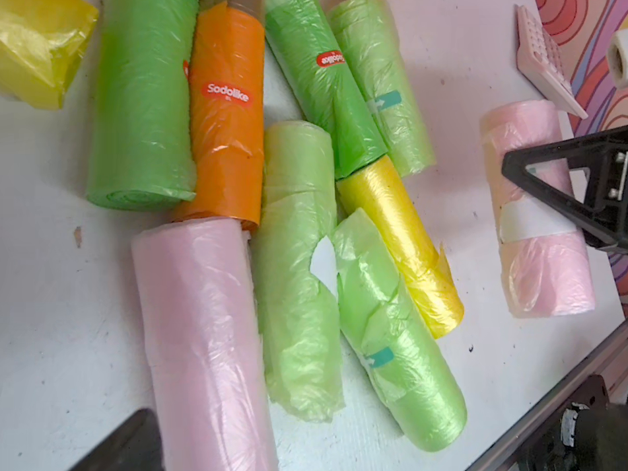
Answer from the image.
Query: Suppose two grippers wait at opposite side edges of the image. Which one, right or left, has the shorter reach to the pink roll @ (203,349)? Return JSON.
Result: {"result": "left"}
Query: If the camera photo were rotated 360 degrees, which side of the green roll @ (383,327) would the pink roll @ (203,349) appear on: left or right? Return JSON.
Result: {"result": "left"}
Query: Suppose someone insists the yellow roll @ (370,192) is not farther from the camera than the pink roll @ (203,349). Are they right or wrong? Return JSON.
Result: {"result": "wrong"}
